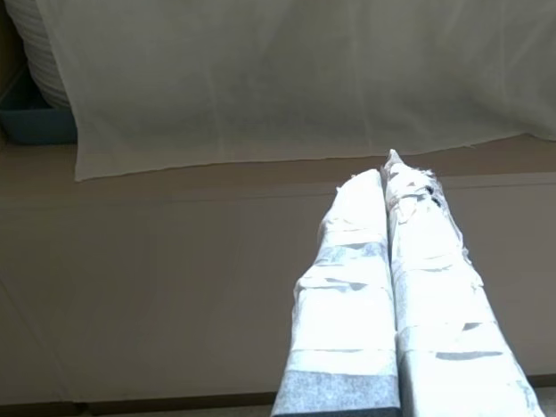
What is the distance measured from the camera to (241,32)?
0.561m

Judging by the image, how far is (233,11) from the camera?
548mm

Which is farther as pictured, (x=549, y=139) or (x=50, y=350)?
(x=50, y=350)

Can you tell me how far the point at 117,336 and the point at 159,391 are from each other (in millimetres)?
127

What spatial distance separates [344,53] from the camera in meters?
0.560

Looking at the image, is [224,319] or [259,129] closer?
[259,129]

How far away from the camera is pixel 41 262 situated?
634mm

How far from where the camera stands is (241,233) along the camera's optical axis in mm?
602

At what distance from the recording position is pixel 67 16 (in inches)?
21.60

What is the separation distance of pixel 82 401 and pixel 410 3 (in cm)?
66.3

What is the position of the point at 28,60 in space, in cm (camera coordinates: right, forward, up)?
(-26.5, 64.5, 15.9)

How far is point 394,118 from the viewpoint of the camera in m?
0.584

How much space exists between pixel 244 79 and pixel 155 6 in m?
0.106

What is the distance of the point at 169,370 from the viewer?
759 millimetres

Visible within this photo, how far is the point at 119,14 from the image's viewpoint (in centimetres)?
54.7

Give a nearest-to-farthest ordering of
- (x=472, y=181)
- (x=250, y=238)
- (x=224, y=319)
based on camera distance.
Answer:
(x=472, y=181)
(x=250, y=238)
(x=224, y=319)

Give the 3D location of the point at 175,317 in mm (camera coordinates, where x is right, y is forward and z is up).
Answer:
(-119, 691, -129)

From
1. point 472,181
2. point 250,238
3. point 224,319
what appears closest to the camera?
point 472,181

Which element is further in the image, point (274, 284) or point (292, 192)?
point (274, 284)

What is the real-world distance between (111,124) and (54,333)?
278 millimetres

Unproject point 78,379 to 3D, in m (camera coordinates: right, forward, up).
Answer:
(-0.259, 0.776, -0.224)

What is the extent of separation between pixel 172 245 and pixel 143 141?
0.112 meters

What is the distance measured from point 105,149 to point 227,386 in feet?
1.196
